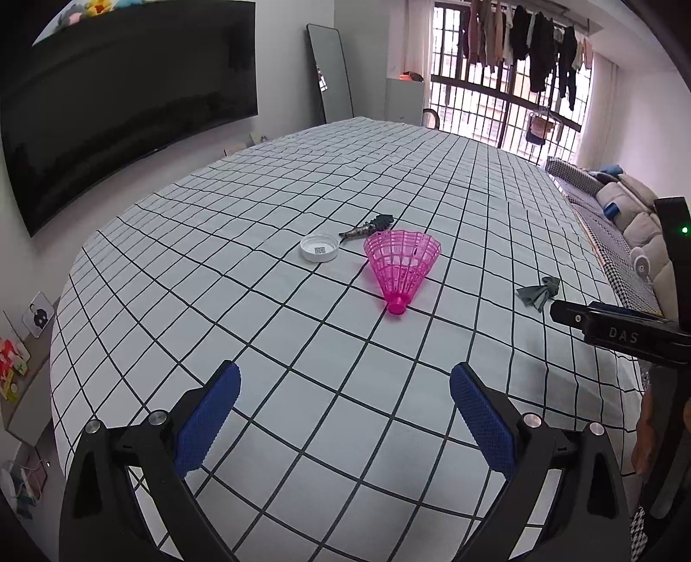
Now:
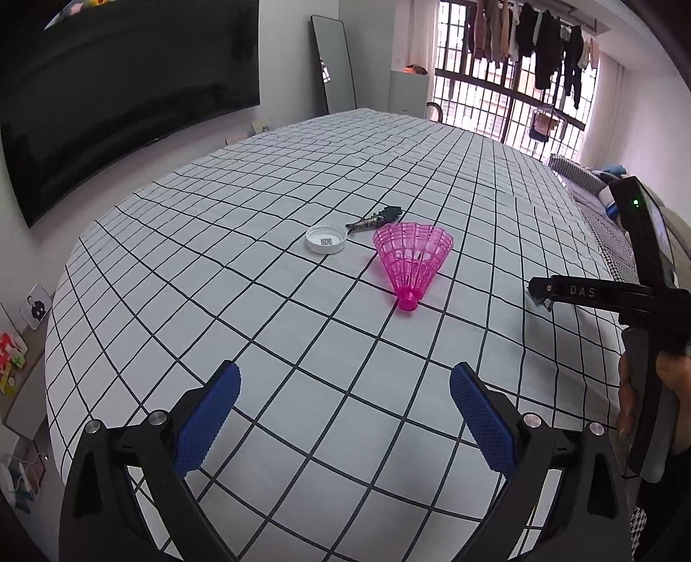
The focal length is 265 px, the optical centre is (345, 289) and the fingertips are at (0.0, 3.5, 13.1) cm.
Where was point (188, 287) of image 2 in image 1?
[188, 294]
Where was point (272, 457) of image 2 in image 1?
[267, 453]
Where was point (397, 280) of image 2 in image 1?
[386, 286]
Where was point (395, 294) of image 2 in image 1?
[385, 298]
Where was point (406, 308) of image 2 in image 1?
[395, 311]
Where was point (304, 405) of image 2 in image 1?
[297, 404]
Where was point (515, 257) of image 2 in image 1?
[506, 260]
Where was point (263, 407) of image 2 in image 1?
[258, 406]
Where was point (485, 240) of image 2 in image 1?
[475, 245]
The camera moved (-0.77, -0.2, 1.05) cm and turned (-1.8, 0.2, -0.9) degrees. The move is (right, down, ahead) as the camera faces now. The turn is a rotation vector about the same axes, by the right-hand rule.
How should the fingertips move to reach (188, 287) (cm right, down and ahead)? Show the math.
Match in image 1: (188, 294)
Lens distortion: too large to triangulate
Estimated depth ≈ 21.2 cm
Right of the camera ≈ -14.5 cm
Down from the camera ≈ -0.2 cm
Offset = (right, down, depth) - fingertips = (-14.5, -0.2, 21.2) - (0.0, 3.5, 13.1) = (-14.5, -3.7, 8.1) cm
If I closed now, would that point be between the fingertips? no
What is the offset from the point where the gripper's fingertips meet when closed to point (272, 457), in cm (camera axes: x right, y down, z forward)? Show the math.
Match in image 1: (267, 453)
Lens distortion: large, but it mostly cancels out here
Without the rotation = (267, 453) rotated by (1.8, -0.2, 0.9) degrees = (265, 441)
Shift in y = 441 - 457 = -16 px
Pixels from centre = 441 - 289 = 152 px
Depth = (focal length * move down - pixels from centre * move ahead) / shift = (265 * (-0.2) - 152 * 1.05) / (-16) = (-53 - 159.6) / (-16) = -212.6 / (-16) = 13.3 cm
Right of the camera ≈ -4.4 cm
Down from the camera ≈ 10.2 cm
Offset = (right, down, depth) - fingertips = (-4.4, 10.2, 13.3) - (0.0, 3.5, 13.1) = (-4.4, 6.7, 0.2) cm
If I closed now, would that point be between the fingertips? no
